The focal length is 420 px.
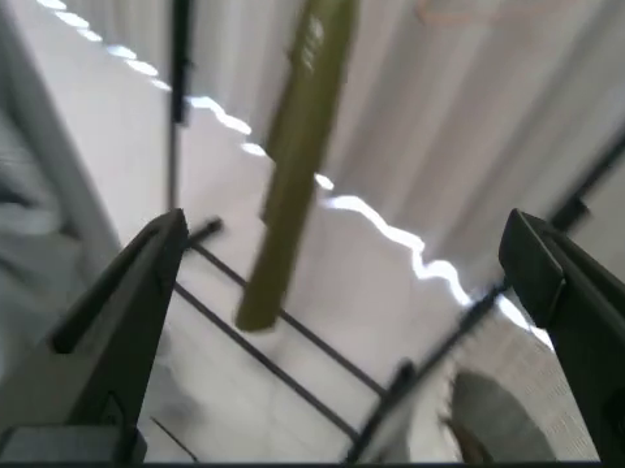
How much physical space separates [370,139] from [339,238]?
356 millimetres

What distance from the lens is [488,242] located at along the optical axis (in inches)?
53.89

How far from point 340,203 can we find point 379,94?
40.8 centimetres

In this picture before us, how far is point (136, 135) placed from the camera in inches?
59.23

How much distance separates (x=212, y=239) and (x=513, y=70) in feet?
3.14

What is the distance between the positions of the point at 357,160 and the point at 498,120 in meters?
0.50

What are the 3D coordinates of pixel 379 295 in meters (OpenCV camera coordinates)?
(0.207, 0.191, 1.312)

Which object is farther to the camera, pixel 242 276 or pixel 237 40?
pixel 237 40

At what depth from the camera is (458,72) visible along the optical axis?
117.1 centimetres

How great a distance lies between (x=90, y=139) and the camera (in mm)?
1429

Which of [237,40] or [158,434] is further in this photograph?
[237,40]

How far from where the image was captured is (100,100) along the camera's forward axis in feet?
5.18

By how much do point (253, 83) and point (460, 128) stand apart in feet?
2.57

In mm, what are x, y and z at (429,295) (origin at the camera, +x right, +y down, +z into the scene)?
(374, 198, 1361)

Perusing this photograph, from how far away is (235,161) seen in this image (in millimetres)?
1554

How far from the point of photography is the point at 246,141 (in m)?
1.65

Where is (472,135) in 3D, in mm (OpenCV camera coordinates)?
(468, -290, 1239)

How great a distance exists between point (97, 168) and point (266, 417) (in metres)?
0.94

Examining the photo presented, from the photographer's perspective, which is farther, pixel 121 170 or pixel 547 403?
pixel 121 170

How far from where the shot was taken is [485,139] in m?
1.22

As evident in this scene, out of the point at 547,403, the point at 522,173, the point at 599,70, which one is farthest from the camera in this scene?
the point at 522,173

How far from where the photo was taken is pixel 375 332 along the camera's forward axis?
47.94 inches

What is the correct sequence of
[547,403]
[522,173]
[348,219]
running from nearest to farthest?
[547,403]
[522,173]
[348,219]
